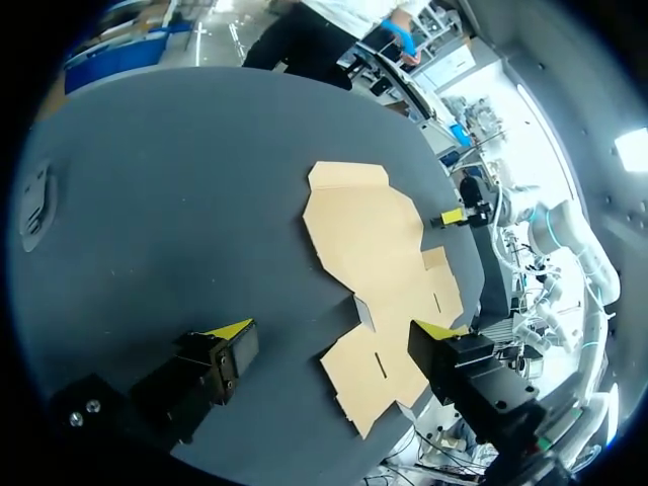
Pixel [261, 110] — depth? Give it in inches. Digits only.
10.2
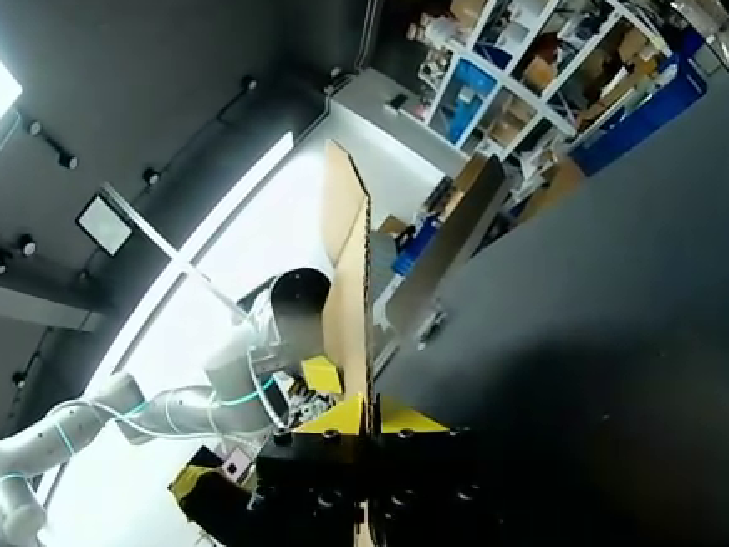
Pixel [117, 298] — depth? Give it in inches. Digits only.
122.0
